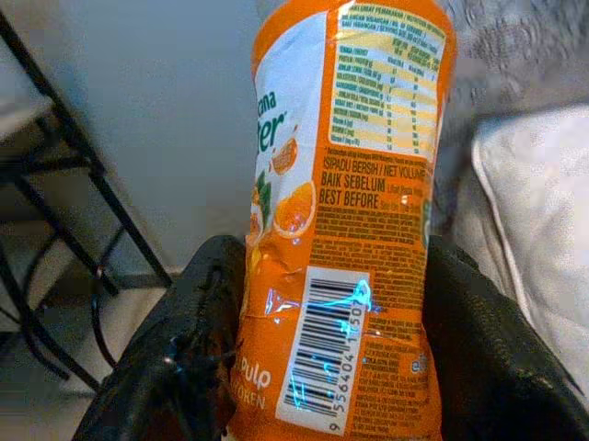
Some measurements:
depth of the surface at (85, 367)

The surface at (85, 367) sits about 94 centimeters away.

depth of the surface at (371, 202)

The surface at (371, 202) sits about 7 centimeters away.

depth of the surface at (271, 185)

The surface at (271, 185) sits about 8 centimeters away.

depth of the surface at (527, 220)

The surface at (527, 220) sits about 38 centimeters away.

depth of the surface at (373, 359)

The surface at (373, 359) sits about 7 centimeters away.

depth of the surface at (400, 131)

The surface at (400, 131) sits about 7 centimeters away.

